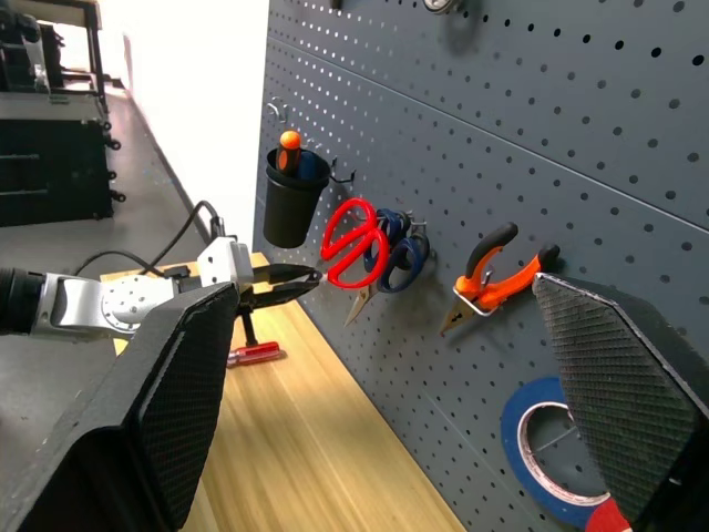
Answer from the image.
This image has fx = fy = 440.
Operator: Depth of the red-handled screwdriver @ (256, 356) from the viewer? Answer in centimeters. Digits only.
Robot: 64
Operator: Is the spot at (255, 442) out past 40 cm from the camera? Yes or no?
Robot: yes
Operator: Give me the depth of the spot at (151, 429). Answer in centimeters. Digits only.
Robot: 6
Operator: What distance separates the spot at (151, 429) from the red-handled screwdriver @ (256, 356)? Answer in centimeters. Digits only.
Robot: 60
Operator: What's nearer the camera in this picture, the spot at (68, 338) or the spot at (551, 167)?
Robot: spot at (551, 167)
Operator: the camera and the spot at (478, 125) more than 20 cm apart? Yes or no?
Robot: yes
